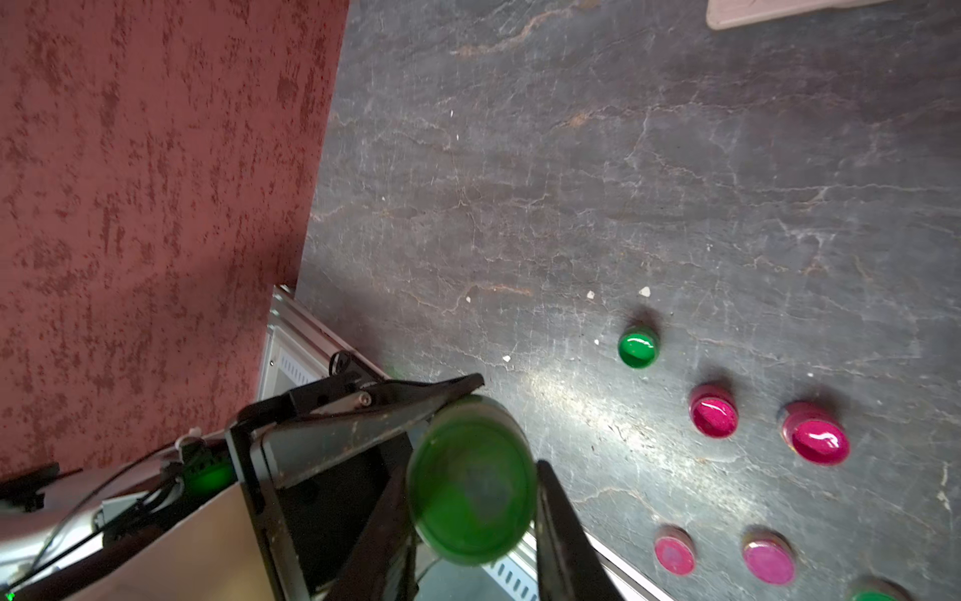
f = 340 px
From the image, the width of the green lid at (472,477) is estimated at 3.2 cm.
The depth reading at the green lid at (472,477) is 8.2 cm.
